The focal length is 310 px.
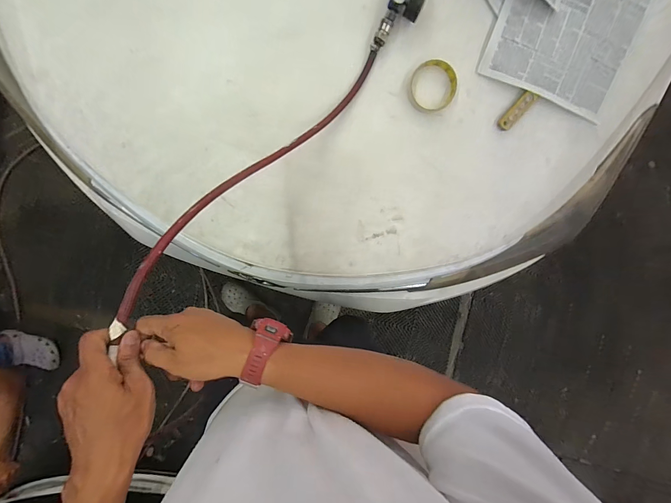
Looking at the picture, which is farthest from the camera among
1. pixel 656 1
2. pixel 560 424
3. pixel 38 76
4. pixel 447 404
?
pixel 560 424

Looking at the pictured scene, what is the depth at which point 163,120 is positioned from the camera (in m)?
0.58

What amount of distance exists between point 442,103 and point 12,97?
2.927 ft

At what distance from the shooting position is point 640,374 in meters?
1.52

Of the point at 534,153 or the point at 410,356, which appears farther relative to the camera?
the point at 410,356

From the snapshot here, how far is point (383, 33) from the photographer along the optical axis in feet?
1.68

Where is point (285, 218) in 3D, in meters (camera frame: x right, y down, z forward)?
(-0.101, -0.067, 0.627)

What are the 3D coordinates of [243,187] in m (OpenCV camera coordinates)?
(-0.182, -0.127, 0.606)

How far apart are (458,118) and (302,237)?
374 mm

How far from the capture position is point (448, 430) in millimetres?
276

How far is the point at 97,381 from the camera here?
0.32 meters

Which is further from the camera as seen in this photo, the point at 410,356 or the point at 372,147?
the point at 410,356

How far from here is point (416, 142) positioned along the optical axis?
577mm

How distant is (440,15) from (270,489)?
705mm

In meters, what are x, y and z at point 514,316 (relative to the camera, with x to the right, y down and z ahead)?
(0.880, 0.320, 1.512)

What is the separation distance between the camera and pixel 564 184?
2.102 feet

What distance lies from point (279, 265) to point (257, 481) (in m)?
0.45

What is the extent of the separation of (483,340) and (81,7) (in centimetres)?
173.1

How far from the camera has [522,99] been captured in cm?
56.2

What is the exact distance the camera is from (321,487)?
236 millimetres

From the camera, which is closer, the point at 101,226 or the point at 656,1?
the point at 656,1

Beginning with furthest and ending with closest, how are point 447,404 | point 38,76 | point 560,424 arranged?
1. point 560,424
2. point 38,76
3. point 447,404

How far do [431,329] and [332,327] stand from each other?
27.86 inches
